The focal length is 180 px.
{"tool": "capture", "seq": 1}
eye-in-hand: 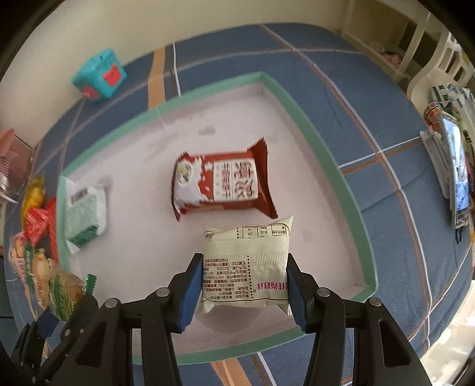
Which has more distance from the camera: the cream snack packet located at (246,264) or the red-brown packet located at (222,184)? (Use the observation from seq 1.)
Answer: The red-brown packet
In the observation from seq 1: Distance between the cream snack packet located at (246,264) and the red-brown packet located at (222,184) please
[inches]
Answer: About 2.3 inches
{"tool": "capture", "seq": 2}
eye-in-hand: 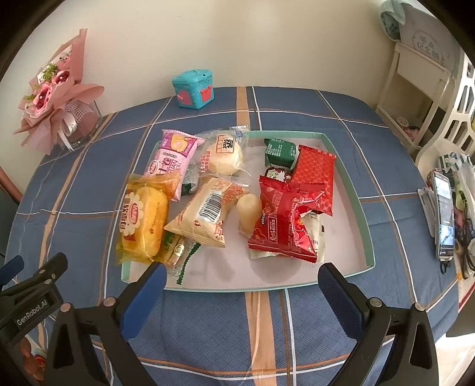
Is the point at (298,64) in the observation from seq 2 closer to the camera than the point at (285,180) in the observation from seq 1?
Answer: Nope
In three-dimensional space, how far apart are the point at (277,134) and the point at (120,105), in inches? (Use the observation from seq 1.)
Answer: About 9.6 inches
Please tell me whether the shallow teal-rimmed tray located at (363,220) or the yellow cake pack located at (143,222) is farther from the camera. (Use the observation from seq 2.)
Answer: The shallow teal-rimmed tray
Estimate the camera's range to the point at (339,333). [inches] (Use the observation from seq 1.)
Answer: About 1.9 inches
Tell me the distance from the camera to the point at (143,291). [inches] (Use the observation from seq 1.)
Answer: About 5.5 inches
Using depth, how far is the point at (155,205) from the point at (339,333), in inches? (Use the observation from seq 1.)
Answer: About 6.6 inches
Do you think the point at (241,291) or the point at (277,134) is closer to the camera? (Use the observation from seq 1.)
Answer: The point at (241,291)
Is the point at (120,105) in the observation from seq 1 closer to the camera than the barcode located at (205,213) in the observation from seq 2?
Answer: Nope
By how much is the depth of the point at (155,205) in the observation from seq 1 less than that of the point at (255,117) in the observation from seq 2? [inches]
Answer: 7.3 inches
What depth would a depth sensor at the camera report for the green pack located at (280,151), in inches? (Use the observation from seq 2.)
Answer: About 9.3 inches
